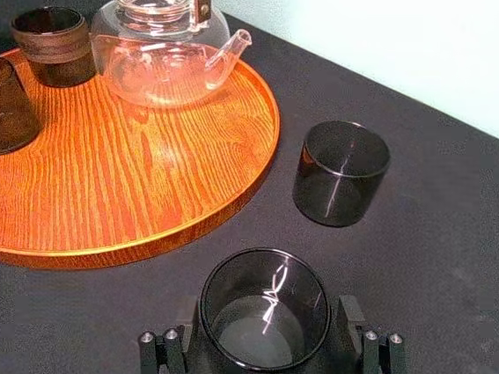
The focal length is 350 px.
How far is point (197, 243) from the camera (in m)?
0.260
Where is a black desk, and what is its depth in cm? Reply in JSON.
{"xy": [430, 277], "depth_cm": 25.3}
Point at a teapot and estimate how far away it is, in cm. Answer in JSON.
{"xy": [162, 52], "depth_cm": 31.6}
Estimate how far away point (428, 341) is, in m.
0.221
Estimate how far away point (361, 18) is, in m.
0.416
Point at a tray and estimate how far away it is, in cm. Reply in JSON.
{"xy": [176, 162], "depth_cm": 30.9}
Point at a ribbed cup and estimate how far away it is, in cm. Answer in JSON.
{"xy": [55, 43], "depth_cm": 33.7}
